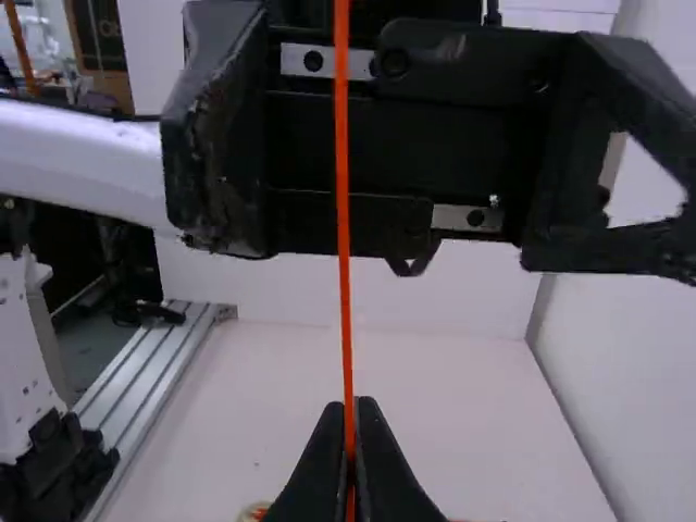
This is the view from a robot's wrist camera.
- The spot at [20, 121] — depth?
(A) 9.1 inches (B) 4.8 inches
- A
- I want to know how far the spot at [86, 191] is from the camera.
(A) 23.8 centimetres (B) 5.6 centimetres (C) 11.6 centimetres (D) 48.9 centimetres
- A
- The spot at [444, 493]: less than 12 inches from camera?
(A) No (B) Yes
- A
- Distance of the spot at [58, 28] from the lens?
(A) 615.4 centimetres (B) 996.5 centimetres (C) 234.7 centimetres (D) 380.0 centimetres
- D
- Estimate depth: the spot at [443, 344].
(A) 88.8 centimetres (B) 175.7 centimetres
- A
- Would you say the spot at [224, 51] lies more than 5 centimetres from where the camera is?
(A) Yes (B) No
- A
